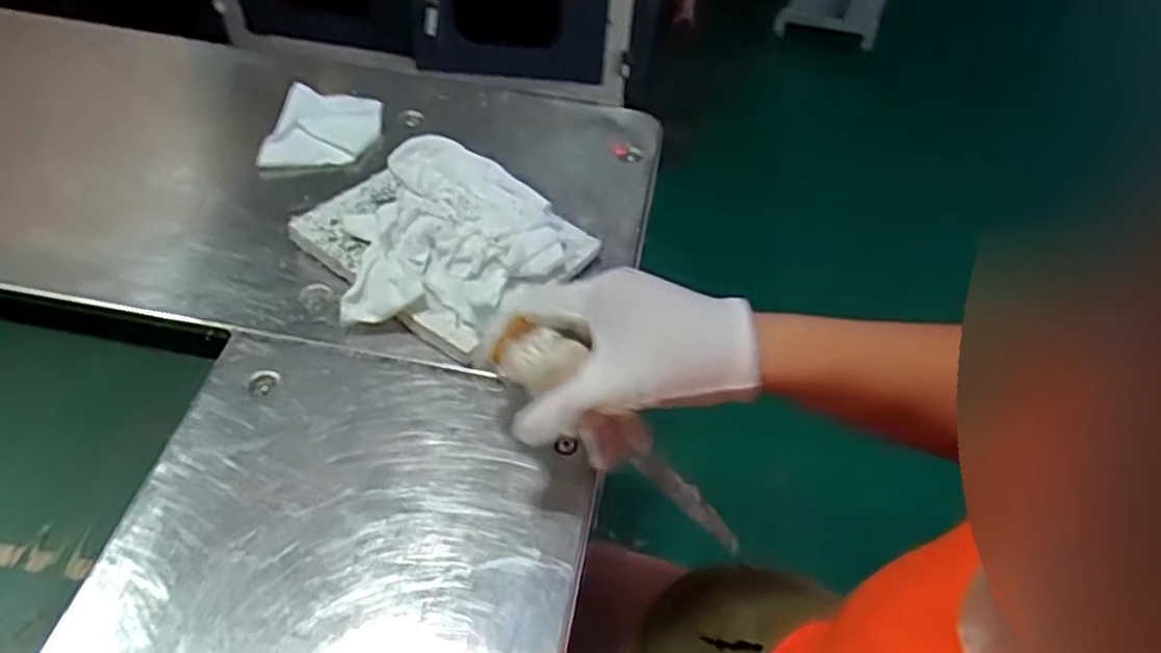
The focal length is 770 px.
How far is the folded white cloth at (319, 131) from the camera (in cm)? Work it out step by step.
Endpoints: (265, 137), (379, 137)
Real size: about 8.8 cm
Apparent size = 379 - 265 = 114 px
Distance from the camera = focal length * real size / apparent size = 770 * 8.8 / 114 = 59.4 cm
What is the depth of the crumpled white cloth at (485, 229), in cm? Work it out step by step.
Endpoints: (390, 172), (600, 241)
Real size: about 14.4 cm
Apparent size = sqrt((600 - 390)^2 + (241 - 172)^2) = 221 px
Distance from the camera = focal length * real size / apparent size = 770 * 14.4 / 221 = 50.2 cm
